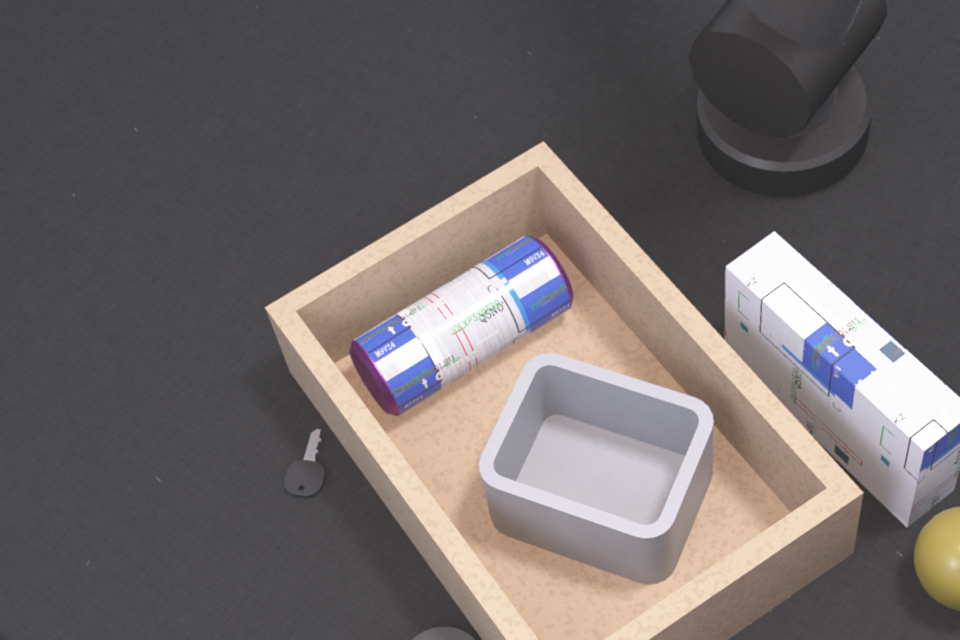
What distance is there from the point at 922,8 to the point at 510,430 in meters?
0.450

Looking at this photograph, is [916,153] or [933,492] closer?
[933,492]

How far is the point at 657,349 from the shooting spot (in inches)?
41.60

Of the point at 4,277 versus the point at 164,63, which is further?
the point at 164,63

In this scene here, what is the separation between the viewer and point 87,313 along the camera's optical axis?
113.7 centimetres

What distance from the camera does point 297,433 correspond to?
107.1 centimetres

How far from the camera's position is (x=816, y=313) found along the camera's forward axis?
968 mm

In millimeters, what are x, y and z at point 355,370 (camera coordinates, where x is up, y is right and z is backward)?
(-31, -77, -1088)

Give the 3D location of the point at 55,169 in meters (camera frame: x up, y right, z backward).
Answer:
(0.104, -0.293, -1.205)

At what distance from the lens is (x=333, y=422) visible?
1.043 meters

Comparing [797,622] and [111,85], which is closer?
[797,622]

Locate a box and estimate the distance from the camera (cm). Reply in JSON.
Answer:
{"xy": [844, 378], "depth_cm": 94.6}

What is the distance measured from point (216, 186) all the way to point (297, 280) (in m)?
0.101

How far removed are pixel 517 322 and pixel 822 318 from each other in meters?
0.187

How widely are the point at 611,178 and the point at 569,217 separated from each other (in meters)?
0.093

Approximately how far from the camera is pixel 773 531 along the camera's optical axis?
0.921 meters

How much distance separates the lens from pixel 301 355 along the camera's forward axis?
1.012 meters

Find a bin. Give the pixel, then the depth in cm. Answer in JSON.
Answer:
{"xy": [599, 466], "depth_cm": 103.0}

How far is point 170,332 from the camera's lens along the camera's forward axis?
1122 mm
